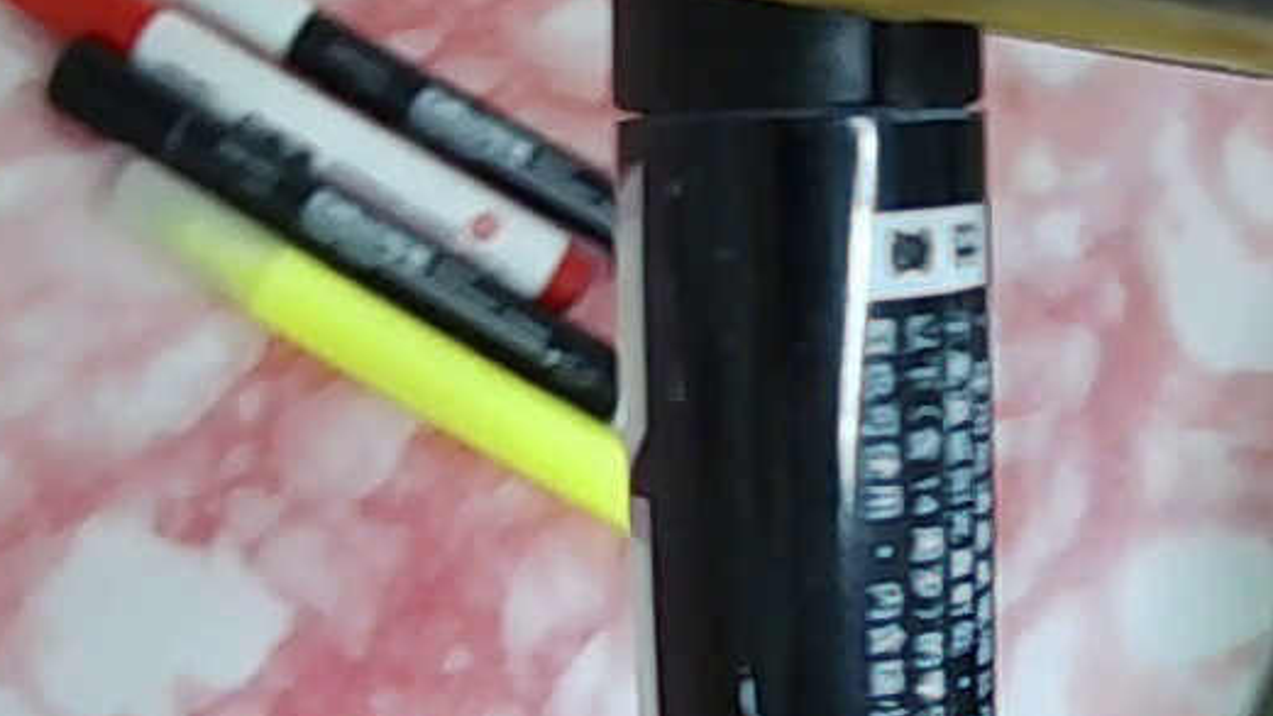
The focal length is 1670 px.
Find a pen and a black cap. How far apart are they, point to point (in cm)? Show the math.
Pen: at (817, 543), depth ≈ 6.0 cm
Black cap: at (795, 52), depth ≈ 5.8 cm
Difference across the image ≈ 1.8 cm
Depth difference = 6.0 − 5.8 = 0.2 cm
Distance = √(difference across the image² + depth difference²) = √(1.8² + 0.2²) = 1.8 cm
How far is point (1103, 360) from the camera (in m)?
0.41
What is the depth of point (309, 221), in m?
0.32
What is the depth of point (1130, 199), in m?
0.44
